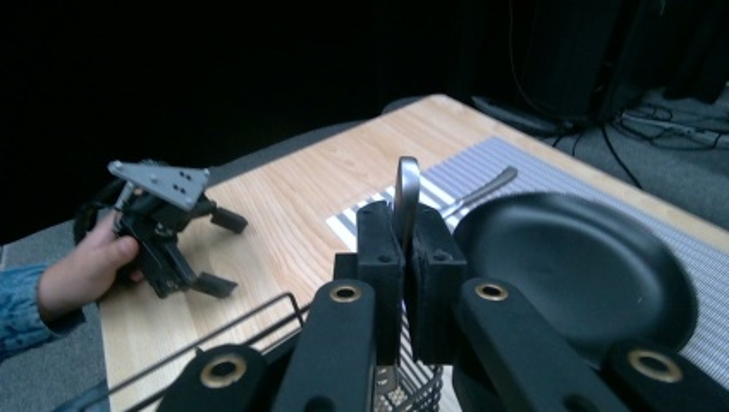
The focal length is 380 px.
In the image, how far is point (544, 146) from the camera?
54.4 cm

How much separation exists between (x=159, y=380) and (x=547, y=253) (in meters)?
0.395

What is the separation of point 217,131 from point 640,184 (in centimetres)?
154.5

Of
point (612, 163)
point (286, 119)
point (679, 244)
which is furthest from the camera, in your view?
point (612, 163)

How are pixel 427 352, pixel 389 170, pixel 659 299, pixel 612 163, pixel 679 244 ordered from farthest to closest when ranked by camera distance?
pixel 612 163 → pixel 389 170 → pixel 679 244 → pixel 659 299 → pixel 427 352

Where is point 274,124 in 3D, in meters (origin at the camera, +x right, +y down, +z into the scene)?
(-0.331, -0.301, 1.381)

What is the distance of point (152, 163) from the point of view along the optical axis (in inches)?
13.83

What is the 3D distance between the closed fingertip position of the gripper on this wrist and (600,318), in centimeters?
31.4

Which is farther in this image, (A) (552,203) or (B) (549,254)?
(A) (552,203)

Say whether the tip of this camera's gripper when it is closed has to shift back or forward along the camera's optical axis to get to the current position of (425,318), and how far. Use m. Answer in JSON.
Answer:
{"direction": "back", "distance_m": 0.035}

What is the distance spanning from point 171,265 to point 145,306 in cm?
7.6

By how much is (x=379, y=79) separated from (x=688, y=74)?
4.711 feet

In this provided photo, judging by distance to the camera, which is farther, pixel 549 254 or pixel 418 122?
pixel 418 122

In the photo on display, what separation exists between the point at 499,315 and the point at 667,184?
1.716 metres

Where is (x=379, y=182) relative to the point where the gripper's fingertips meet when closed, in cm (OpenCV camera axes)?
(1.2, -3.8, 40.4)

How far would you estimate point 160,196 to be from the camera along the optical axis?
1.092 feet

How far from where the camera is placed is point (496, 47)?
1.540 metres

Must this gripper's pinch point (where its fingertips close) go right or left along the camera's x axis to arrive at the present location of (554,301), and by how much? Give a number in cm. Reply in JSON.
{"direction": "right", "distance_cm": 17.1}

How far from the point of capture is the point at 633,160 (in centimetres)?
148.9

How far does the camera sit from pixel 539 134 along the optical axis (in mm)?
1674

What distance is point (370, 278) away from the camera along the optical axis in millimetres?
75

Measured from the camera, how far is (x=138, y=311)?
39.2cm

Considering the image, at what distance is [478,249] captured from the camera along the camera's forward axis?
39.6cm

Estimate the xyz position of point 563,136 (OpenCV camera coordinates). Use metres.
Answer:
(0.884, -0.308, 1.652)

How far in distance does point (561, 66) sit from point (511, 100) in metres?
0.261

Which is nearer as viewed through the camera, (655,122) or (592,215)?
(592,215)

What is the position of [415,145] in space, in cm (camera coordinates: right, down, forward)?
(7.9, -9.4, 57.7)
